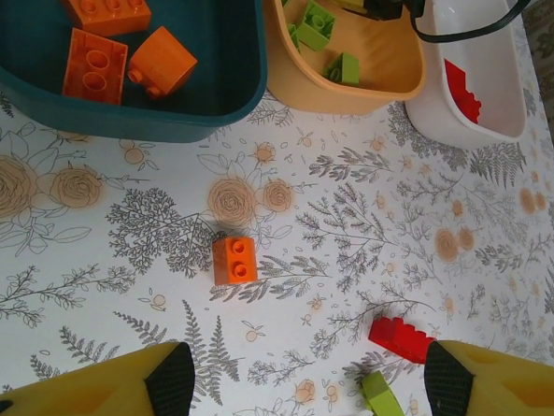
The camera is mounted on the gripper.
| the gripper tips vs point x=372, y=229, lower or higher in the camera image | Lower |
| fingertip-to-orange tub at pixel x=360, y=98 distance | 26cm |
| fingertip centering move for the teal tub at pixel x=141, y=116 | Left by 9cm; up by 4cm |
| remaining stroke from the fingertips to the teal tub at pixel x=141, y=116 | 13cm |
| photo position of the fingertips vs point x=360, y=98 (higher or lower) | Lower |
